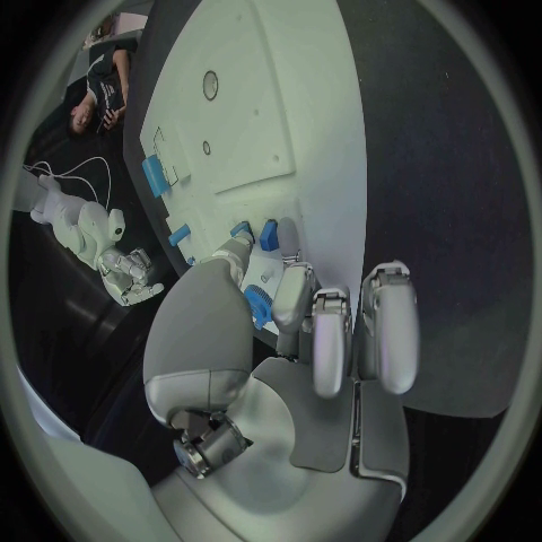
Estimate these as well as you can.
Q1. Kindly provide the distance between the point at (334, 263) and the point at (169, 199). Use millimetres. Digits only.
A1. 325

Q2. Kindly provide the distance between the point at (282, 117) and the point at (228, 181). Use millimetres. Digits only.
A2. 77

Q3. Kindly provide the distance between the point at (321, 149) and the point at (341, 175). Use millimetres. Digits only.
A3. 18

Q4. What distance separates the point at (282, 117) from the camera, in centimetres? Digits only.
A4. 8.2

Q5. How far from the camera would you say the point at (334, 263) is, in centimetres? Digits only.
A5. 12.6

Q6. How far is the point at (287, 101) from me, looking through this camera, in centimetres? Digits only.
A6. 7.4

